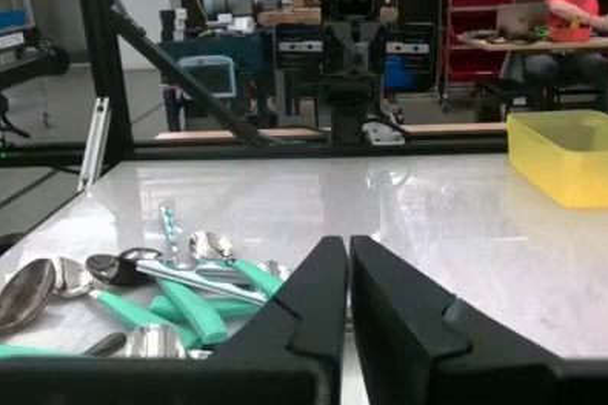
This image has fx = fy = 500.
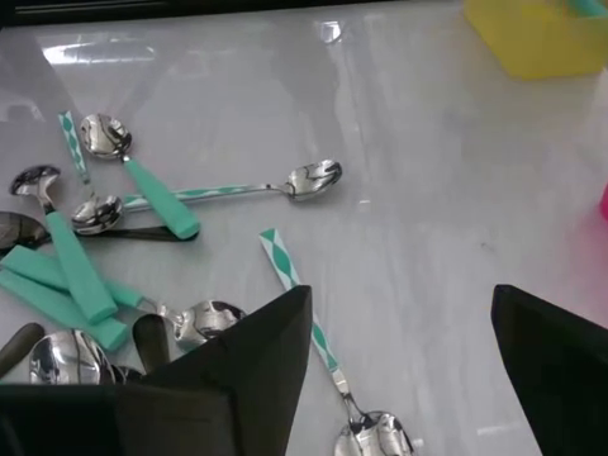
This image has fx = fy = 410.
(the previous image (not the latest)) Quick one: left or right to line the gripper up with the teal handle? Left.
